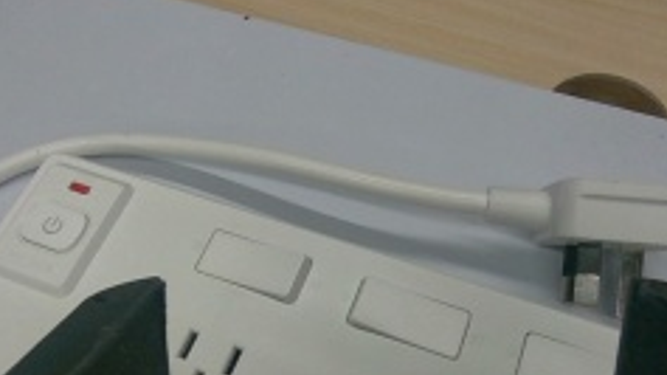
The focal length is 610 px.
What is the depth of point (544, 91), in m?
0.219
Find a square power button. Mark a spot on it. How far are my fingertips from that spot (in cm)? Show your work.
Where the fingertips would meet: at (385, 311), depth ≈ 11.2 cm
Square power button: at (54, 232), depth ≈ 17.2 cm
Ahead = object depth - fingertip depth = 17.2 - 11.2 = 6.0 cm
Right of the fingertips ≈ -8.8 cm
Down from the fingertips ≈ -1.9 cm
Distance = √(ahead² + right² + down²) = √(6.0² + (-8.8)² + (-1.9)²) = 10.8 cm
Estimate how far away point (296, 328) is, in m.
0.157
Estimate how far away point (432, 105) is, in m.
0.221
